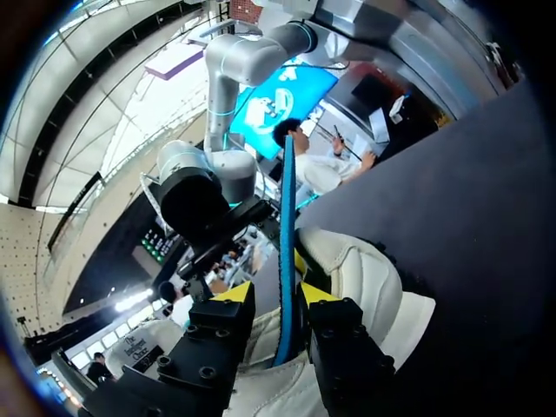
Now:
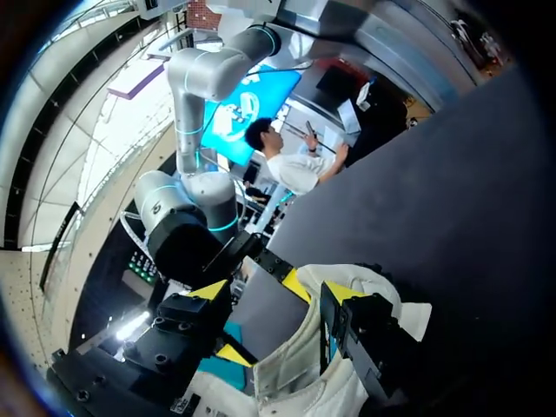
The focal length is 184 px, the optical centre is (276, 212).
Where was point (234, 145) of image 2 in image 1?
[264, 138]
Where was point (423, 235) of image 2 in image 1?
[436, 229]
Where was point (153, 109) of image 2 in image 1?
[188, 94]
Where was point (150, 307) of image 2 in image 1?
[155, 285]
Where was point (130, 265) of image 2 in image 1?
[143, 242]
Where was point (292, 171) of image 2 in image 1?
[316, 168]
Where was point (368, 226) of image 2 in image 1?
[382, 220]
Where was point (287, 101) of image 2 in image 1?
[322, 103]
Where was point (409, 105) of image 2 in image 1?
[441, 124]
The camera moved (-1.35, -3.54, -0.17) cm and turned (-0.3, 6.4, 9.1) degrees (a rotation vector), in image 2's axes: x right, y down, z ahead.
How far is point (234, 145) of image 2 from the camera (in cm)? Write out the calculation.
Same point in image 1: (264, 138)
Lens distortion: small
Corrected for the turn = (264, 138) rotated by (0.3, -6.4, -9.1) degrees = (231, 140)
Shift in y = 140 - 145 = -5 px, too small to triangulate
Depth ≈ 152.1 cm
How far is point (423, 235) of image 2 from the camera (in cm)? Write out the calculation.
Same point in image 1: (436, 229)
Lens distortion: too large to triangulate
Depth ≈ 15.8 cm
